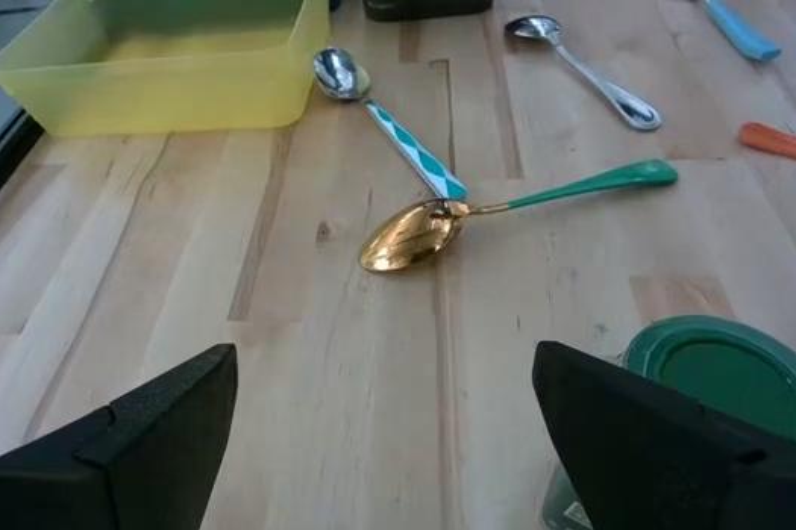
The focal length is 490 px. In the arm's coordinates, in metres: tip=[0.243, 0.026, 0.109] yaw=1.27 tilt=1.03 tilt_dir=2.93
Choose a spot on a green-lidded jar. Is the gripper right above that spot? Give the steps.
Green-lidded jar: pixel (704, 355)
Where the gripper would land: (411, 505)
Offset right in the picture: about 0.077 m
Offset up in the picture: about 0.007 m
Picture right, in the arm's axes = (cos(yaw), sin(yaw)) = (cos(1.27), sin(1.27)) = (0.296, 0.955)
Picture up, in the arm's axes = (-sin(yaw), cos(yaw)) = (-0.955, 0.296)
Move = offset right * picture right + offset up * picture up = 0.077 * (0.296, 0.955) + 0.007 * (-0.955, 0.296) = (0.016, 0.076) m
Target = tip + move = (0.243, 0.026) + (0.016, 0.076) = (0.259, 0.102) m
Distance to move = sqrt(0.016^2 + 0.076^2) = 0.078 m
Lined up (within 0.02 m)? 0.078 >= 0.02, so no
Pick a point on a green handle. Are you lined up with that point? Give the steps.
Green handle: pixel (649, 173)
Where the gripper would land: (411, 505)
Offset right in the picture: about 0.157 m
Offset up in the picture: about 0.176 m
Picture right, in the arm's axes = (cos(yaw), sin(yaw)) = (cos(1.27), sin(1.27)) = (0.296, 0.955)
Picture up, in the arm's axes = (-sin(yaw), cos(yaw)) = (-0.955, 0.296)
Move = offset right * picture right + offset up * picture up = 0.157 * (0.296, 0.955) + 0.176 * (-0.955, 0.296) = (-0.122, 0.202) m
Target = tip + move = (0.243, 0.026) + (-0.122, 0.202) = (0.121, 0.228) m
Distance to move = sqrt((-0.122)^2 + 0.202^2) = 0.236 m
Lined up (within 0.02 m)? 0.236 >= 0.02, so no
